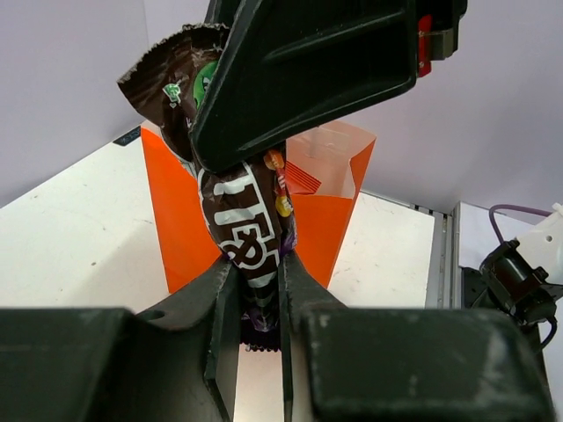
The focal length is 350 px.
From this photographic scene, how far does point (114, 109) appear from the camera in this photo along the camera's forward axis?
0.747m

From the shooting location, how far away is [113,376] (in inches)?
1.38

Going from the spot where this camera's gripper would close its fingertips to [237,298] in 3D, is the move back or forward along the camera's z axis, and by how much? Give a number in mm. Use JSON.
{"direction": "back", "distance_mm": 40}

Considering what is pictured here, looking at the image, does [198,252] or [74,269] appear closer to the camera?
[198,252]

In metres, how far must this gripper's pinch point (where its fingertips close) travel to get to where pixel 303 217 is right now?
0.135

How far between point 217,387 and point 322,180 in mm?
227

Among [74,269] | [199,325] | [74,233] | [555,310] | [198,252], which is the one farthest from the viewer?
[74,233]

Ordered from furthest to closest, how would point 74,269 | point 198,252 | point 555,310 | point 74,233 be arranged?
1. point 74,233
2. point 74,269
3. point 555,310
4. point 198,252

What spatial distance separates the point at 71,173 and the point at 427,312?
0.759 m

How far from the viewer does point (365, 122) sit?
68.1cm

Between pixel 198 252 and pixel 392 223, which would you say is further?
pixel 392 223

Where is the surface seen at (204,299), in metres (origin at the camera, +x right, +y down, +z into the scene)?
(-0.018, 0.021, 0.087)

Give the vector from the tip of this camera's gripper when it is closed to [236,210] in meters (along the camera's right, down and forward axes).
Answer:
(-0.007, -0.018, -0.041)

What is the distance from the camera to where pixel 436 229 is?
2.172 feet

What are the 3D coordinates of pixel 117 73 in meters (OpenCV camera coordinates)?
(-0.333, -0.298, 0.724)

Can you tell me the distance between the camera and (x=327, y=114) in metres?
0.115

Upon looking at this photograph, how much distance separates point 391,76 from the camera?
4.74 inches

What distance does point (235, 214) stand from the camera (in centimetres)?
10.9

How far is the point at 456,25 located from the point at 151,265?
50.1 centimetres

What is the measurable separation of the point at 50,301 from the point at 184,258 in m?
0.216

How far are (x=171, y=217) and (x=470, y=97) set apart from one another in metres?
0.539

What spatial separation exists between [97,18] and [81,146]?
0.245 meters

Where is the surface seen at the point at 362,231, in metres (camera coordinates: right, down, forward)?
(0.161, 0.032, 0.632)

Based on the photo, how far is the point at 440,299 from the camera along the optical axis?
0.539m

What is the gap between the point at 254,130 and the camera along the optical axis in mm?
107

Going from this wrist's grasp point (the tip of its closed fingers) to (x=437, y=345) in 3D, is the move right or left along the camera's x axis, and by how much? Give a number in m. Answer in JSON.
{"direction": "right", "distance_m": 0.021}
